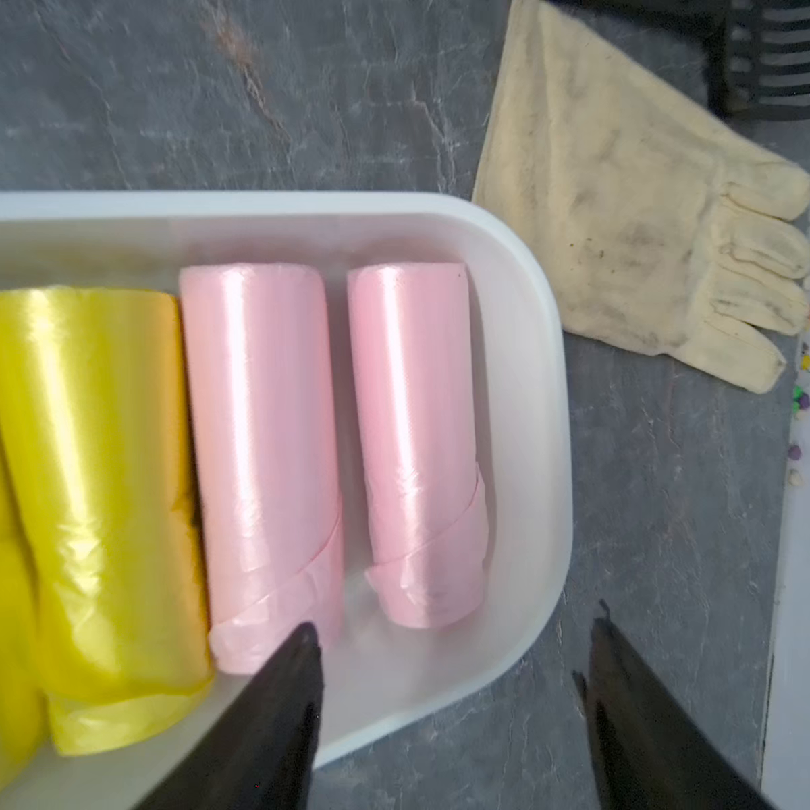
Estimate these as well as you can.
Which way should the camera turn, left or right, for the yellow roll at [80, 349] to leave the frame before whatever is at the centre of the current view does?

right

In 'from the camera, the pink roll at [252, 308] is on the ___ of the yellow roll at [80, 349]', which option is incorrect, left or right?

left

